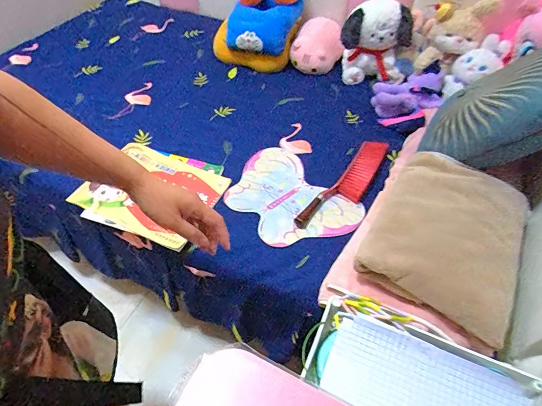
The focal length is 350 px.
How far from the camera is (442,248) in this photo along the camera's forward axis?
0.706 meters

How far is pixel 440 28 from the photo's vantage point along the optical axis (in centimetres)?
115.1

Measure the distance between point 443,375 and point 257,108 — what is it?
1100 millimetres

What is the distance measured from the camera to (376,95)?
1.232m

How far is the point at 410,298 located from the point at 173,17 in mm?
1747

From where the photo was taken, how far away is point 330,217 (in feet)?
2.997

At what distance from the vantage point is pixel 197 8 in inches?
68.97

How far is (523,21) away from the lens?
946 millimetres

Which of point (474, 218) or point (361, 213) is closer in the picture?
point (474, 218)

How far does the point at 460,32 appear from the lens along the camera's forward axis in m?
1.150

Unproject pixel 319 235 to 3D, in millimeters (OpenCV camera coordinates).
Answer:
(123, 83, 893)

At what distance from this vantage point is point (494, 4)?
3.199 feet

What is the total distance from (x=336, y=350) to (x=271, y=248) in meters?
0.331

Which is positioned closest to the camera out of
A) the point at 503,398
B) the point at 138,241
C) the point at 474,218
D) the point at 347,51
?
the point at 503,398

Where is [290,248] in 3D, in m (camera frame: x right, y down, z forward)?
(0.049, 0.114, 0.887)

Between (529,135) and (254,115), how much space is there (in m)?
0.904

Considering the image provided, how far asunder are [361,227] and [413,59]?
0.747m

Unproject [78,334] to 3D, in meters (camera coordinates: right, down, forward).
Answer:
(-0.284, 0.195, 0.520)

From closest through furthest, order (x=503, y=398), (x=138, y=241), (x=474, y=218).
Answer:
(x=503, y=398)
(x=474, y=218)
(x=138, y=241)

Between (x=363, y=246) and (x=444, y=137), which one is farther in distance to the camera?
(x=444, y=137)

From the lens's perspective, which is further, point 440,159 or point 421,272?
point 440,159

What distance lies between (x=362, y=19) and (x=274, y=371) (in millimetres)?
1260

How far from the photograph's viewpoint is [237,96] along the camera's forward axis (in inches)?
55.80
